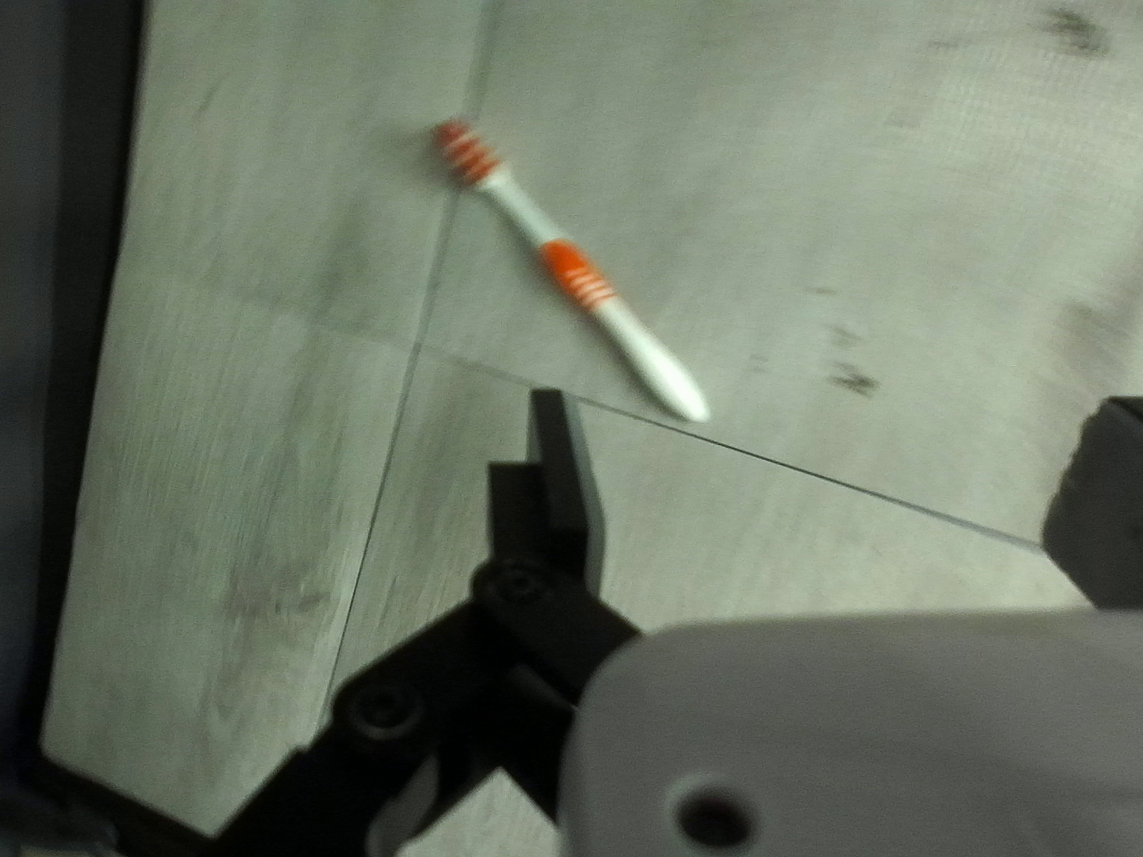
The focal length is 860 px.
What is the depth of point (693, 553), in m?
0.362
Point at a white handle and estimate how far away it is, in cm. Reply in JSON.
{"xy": [663, 373], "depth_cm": 35.2}
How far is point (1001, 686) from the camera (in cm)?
7.5
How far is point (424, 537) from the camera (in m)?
0.396
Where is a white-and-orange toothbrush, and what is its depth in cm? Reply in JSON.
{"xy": [483, 171], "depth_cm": 35.7}
